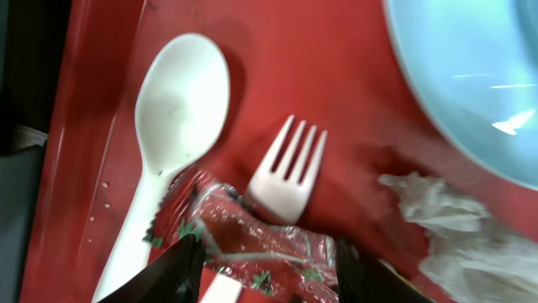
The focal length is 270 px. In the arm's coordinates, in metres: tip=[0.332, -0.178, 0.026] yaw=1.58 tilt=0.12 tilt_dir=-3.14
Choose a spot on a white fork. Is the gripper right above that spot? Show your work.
White fork: at (277, 194)
Spot straight below the gripper: (267, 222)
Error right in the picture ≈ 0.004 m
Error up in the picture ≈ 0.009 m
Picture right, in the arm's axes = (cos(yaw), sin(yaw)) = (cos(1.58), sin(1.58)) = (-0.009, 1.000)
Picture up, in the arm's axes = (-sin(yaw), cos(yaw)) = (-1.000, -0.009)
Move = error right × picture right + error up × picture up = 0.004 × (-0.009, 1.000) + 0.009 × (-1.000, -0.009) = (-0.009, 0.004) m
Target = tip + move = (0.332, -0.178) + (-0.009, 0.004) = (0.323, -0.174) m
Distance to move = √((-0.009)² + 0.004²) = 0.010 m
Lined up (within 0.02 m)? 0.010 < 0.02, so yes
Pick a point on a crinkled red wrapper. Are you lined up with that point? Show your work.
Crinkled red wrapper: at (277, 257)
Spot straight below the gripper: (267, 222)
Error right in the picture ≈ 0.004 m
Error up in the picture ≈ -0.013 m
Picture right, in the arm's axes = (cos(yaw), sin(yaw)) = (cos(1.58), sin(1.58)) = (-0.009, 1.000)
Picture up, in the arm's axes = (-sin(yaw), cos(yaw)) = (-1.000, -0.009)
Move = error right × picture right + error up × picture up = 0.004 × (-0.009, 1.000) + (-0.013) × (-1.000, -0.009) = (0.013, 0.004) m
Target = tip + move = (0.332, -0.178) + (0.013, 0.004) = (0.345, -0.174) m
Distance to move = √(0.013² + 0.004²) = 0.014 m
Lined up (within 0.02 m)? 0.014 < 0.02, so yes
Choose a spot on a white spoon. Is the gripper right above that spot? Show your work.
White spoon: at (183, 96)
Spot straight below the gripper: (267, 222)
Error right in the picture ≈ -0.033 m
Error up in the picture ≈ 0.049 m
Picture right, in the arm's axes = (cos(yaw), sin(yaw)) = (cos(1.58), sin(1.58)) = (-0.009, 1.000)
Picture up, in the arm's axes = (-sin(yaw), cos(yaw)) = (-1.000, -0.009)
Move = error right × picture right + error up × picture up = -0.033 × (-0.009, 1.000) + 0.049 × (-1.000, -0.009) = (-0.049, -0.033) m
Target = tip + move = (0.332, -0.178) + (-0.049, -0.033) = (0.283, -0.211) m
Distance to move = √((-0.049)² + (-0.033)²) = 0.059 m
Lined up (within 0.02 m)? 0.059 ≥ 0.02, so no
